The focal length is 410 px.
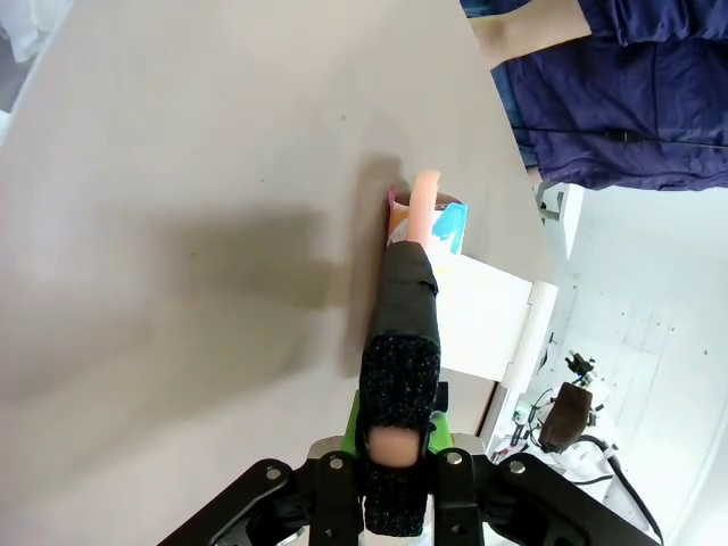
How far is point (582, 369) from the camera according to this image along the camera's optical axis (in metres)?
2.019

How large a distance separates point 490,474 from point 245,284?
0.116m

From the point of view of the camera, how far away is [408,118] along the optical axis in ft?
0.755

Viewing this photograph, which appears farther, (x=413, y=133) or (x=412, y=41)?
(x=413, y=133)

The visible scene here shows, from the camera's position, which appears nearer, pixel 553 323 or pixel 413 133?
pixel 413 133

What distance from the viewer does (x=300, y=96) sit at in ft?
0.516

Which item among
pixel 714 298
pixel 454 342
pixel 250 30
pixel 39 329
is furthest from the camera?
pixel 714 298

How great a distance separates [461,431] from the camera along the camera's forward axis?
0.601 m

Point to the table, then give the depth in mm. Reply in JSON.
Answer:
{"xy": [171, 171], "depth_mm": 121}

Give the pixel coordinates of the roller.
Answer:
[425, 221]

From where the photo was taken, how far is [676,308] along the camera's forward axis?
2931mm

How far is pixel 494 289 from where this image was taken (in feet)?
1.215

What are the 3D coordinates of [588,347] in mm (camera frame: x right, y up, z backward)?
(2026, -618, -3316)

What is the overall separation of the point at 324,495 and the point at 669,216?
3.712 metres

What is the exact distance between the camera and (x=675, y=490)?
2.577 meters

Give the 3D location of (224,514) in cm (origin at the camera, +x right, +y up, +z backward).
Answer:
(-3.1, -5.2, -7.8)

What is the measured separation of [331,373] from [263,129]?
14.6cm

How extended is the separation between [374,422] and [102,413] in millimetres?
96

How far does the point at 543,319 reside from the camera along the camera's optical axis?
1.203 feet
